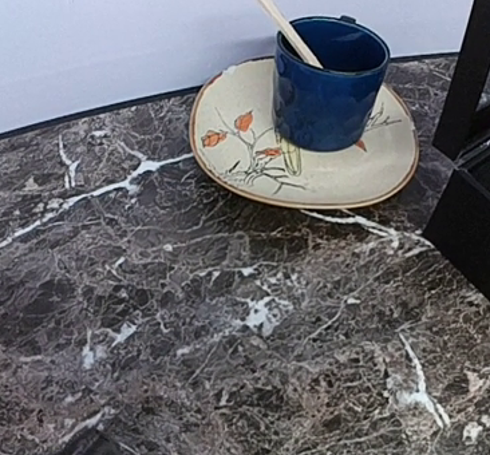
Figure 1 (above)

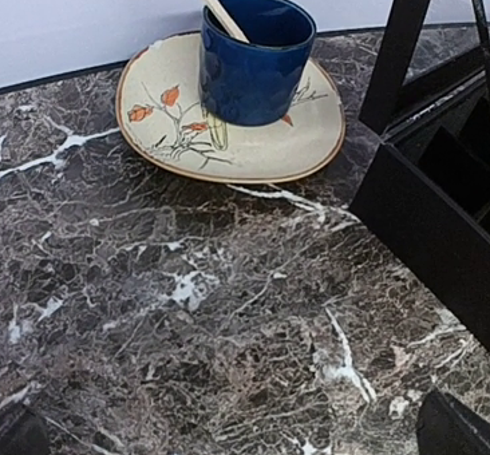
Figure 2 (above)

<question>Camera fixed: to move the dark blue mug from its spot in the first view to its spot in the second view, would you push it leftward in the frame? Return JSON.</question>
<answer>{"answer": "yes"}</answer>
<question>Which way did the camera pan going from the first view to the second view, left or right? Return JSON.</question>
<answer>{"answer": "right"}</answer>
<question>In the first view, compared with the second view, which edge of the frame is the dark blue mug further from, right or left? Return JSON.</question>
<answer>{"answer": "left"}</answer>
